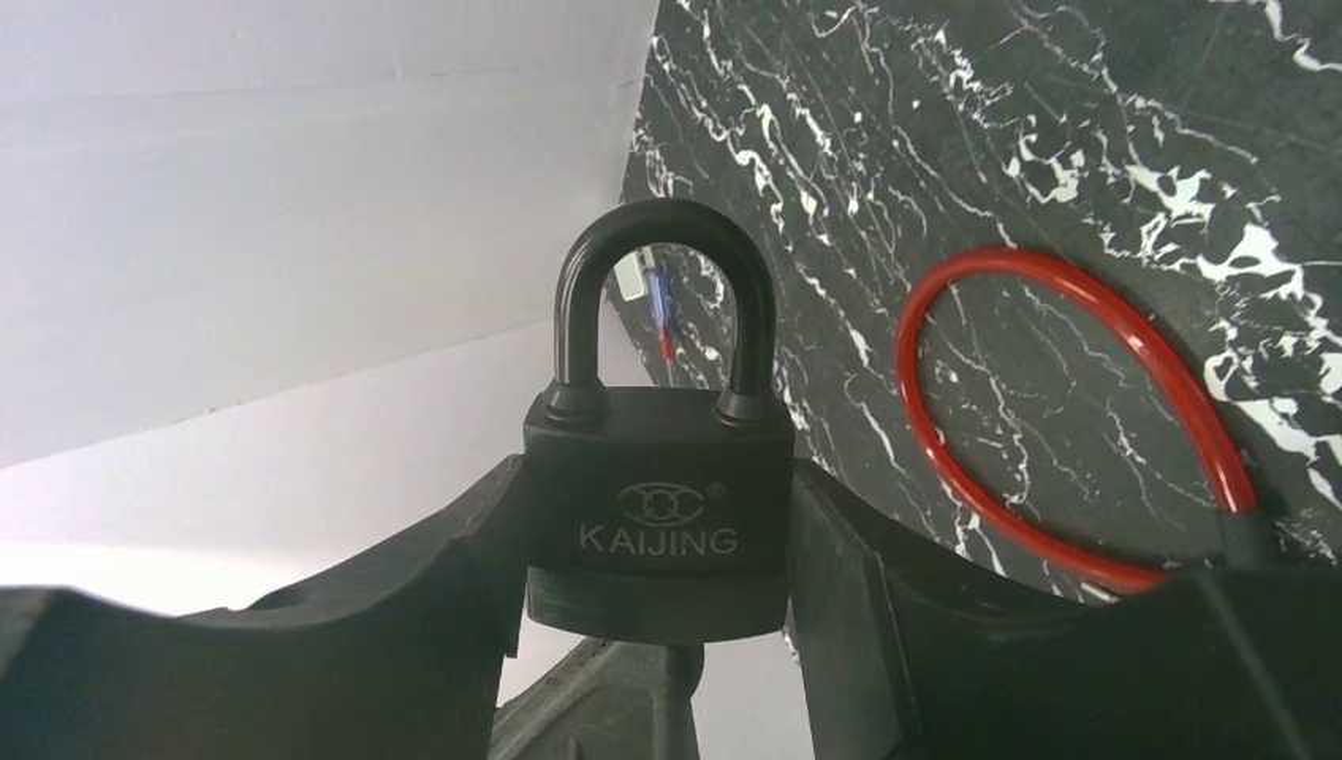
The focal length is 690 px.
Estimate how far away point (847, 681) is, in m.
0.10
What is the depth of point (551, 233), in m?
0.82
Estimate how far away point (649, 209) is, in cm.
12.0
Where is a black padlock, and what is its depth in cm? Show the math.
Position in the image: (659, 463)
Opposite edges: (659, 200), (659, 643)
Size in the image = 643 - 200 = 443 px
Actual size ≈ 8.9 cm
Depth = focal length × actual size / size in the image = 690 × 8.9 / 443 = 13.9 cm
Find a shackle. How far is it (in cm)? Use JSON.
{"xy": [663, 220], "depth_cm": 11.9}
